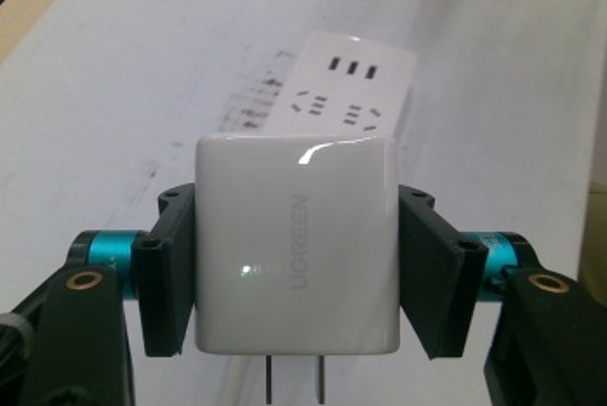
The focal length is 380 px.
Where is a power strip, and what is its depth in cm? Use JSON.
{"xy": [343, 94], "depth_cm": 26.8}
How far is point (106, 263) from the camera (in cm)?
8.5
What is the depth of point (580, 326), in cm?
6.1
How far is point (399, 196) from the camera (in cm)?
9.5
